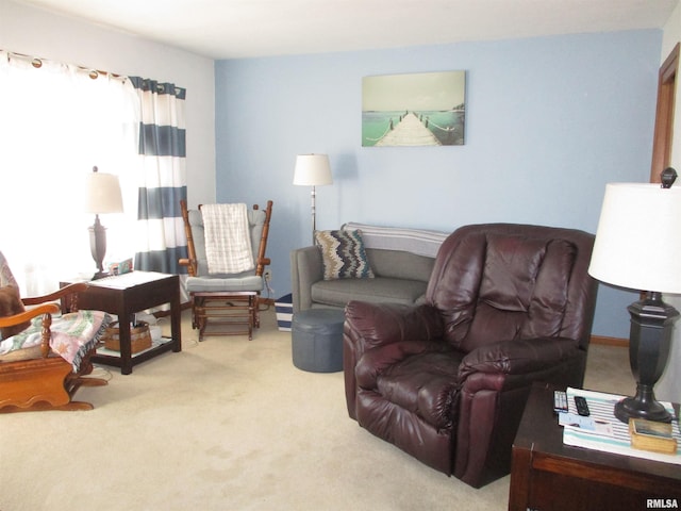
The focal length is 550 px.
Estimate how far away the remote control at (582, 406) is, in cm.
187.4
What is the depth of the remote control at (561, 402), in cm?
191.5
